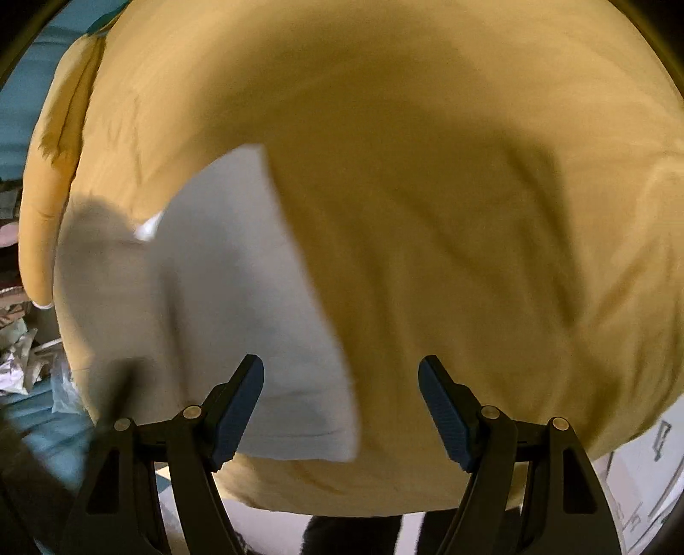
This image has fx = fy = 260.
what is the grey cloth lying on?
the grey cloth is lying on a big piece of yellow fabric.
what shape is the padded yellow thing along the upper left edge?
it's long and narrow with rounded sides, a bit like a tube.
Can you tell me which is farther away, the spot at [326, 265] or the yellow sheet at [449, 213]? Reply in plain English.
The spot at [326, 265] is further away.
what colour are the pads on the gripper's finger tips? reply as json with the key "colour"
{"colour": "blue"}
